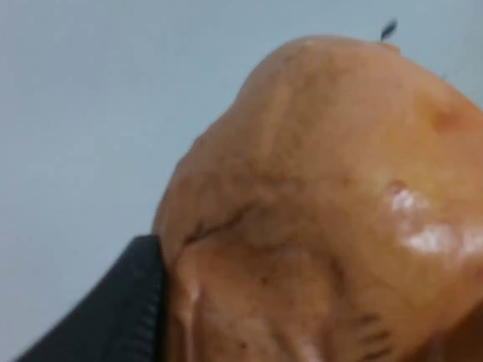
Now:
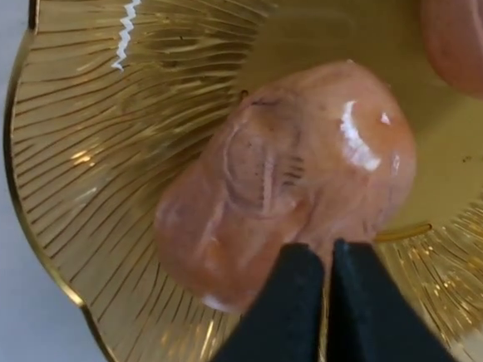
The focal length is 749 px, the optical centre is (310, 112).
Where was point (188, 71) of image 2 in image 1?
out of view
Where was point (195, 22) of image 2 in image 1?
out of view
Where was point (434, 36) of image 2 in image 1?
out of view
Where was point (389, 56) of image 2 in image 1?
out of view
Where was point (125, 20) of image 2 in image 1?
out of view
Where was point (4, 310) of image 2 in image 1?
out of view
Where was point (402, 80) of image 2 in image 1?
out of view
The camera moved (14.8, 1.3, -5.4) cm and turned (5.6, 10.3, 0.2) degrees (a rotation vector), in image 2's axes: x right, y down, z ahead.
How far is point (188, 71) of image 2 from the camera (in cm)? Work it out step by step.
In image 1: out of view, so can't triangulate
Depth: about 26.2 cm
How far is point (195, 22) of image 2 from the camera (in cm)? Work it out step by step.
In image 1: out of view, so can't triangulate
Depth: about 25.6 cm
